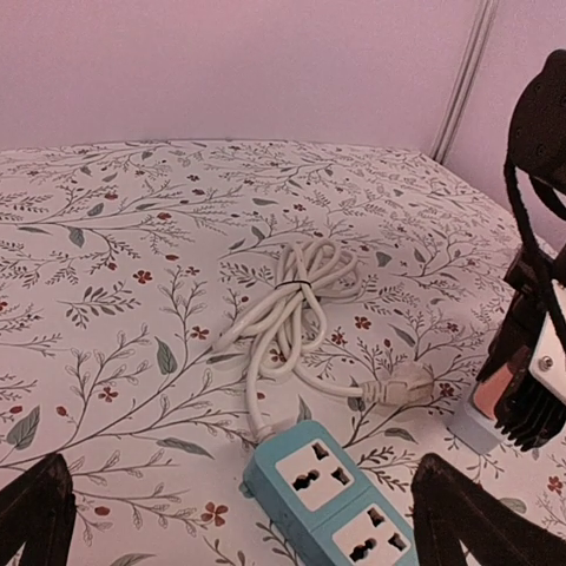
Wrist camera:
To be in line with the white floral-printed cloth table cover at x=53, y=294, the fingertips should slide 6.1 in left.
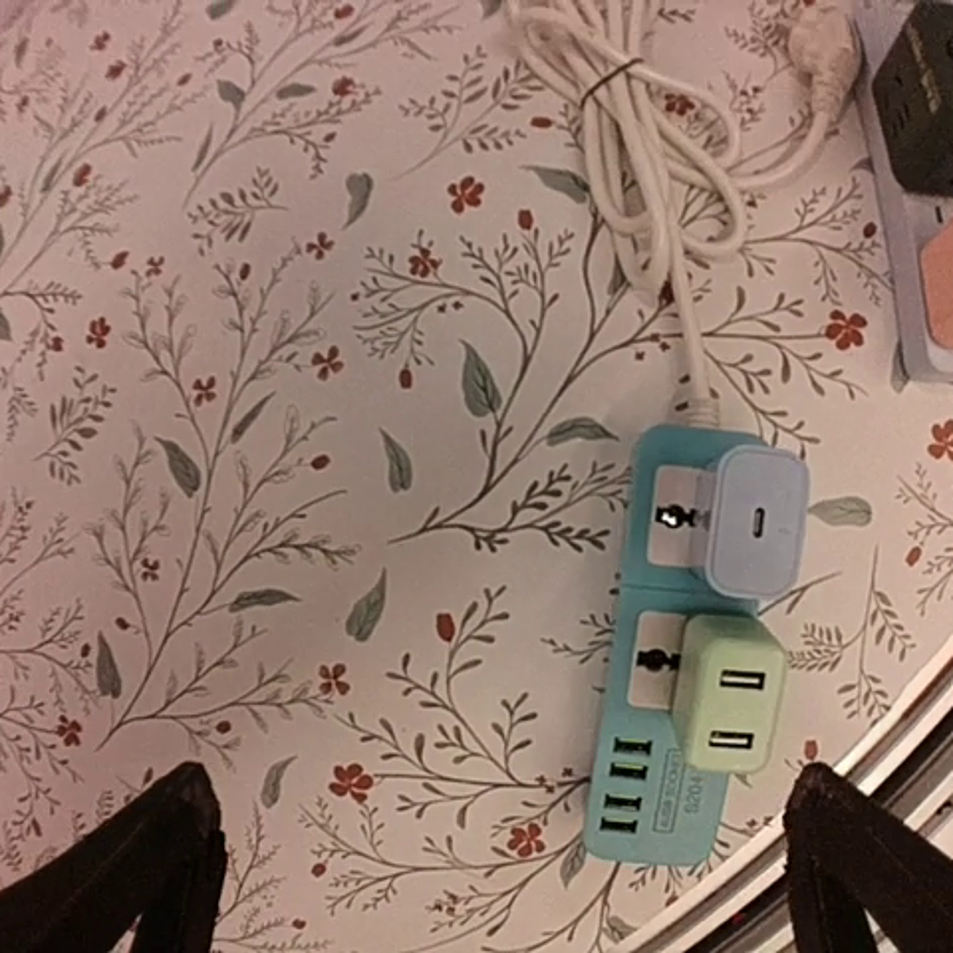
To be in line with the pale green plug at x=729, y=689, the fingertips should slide 2.4 in right.
